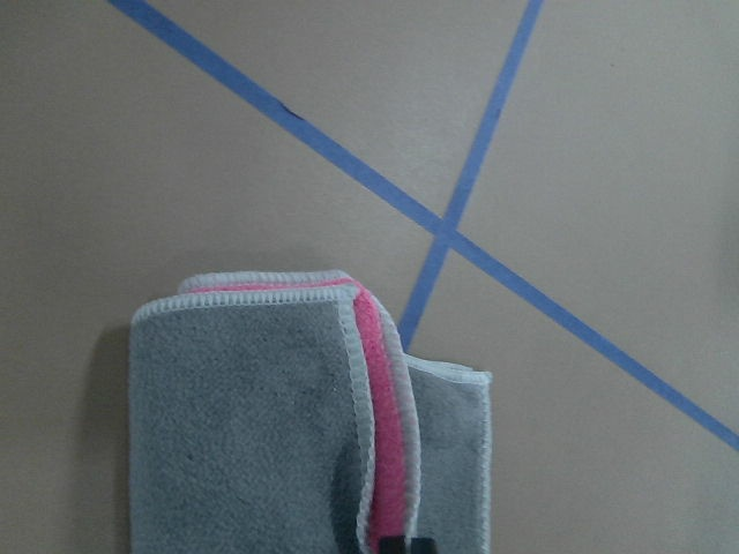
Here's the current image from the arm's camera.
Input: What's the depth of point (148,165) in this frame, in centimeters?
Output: Close to 20.6cm.
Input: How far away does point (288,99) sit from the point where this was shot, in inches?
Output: 9.4in or so.
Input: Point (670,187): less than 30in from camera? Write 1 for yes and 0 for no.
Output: 1
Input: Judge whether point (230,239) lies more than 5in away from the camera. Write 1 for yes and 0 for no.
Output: 1
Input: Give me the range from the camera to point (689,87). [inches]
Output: The depth is 16.0in.
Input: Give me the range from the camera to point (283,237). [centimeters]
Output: Estimated at 22.8cm.
